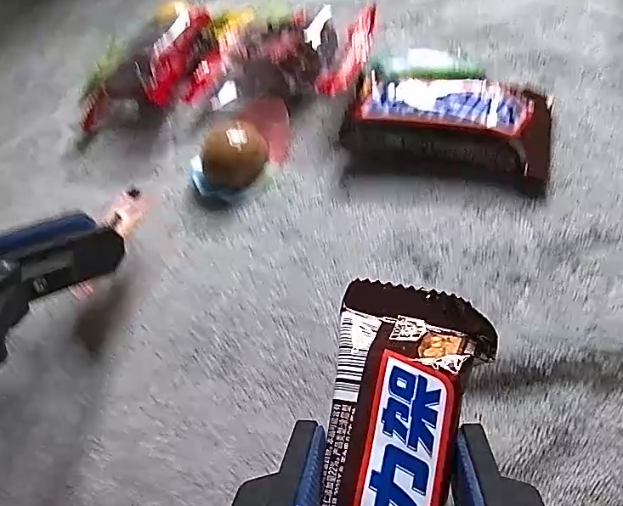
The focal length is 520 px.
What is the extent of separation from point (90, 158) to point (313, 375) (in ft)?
0.60

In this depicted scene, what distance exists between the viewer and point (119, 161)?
0.834ft

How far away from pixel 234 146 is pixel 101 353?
99 mm

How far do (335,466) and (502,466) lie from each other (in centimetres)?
5.4

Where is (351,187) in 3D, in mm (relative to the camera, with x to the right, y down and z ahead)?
(15, -25, 195)

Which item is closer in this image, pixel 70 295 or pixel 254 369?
pixel 254 369

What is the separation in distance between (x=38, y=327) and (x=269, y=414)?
13.2 cm

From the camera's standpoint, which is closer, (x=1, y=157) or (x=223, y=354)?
(x=223, y=354)

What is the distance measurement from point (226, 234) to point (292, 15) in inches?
4.08

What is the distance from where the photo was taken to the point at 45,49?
1.240 feet

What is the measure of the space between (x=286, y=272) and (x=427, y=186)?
0.192 feet

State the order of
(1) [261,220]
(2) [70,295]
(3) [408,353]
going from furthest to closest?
(2) [70,295] > (1) [261,220] > (3) [408,353]

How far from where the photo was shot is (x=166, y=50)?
23.5 cm

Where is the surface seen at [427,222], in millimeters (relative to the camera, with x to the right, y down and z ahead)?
(39, -11, 176)

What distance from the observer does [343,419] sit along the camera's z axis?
112 mm

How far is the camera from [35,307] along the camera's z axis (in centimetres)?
22.9

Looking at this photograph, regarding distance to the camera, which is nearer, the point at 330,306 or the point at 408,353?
the point at 408,353

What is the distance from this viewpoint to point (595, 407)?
0.419ft

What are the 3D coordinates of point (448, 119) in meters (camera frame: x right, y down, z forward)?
(0.046, -0.047, 0.172)

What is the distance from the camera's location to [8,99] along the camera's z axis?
0.36 m

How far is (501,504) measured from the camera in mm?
81

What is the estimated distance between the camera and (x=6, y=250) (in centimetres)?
18.0

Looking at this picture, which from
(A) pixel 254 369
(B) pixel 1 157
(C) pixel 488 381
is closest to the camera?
(C) pixel 488 381
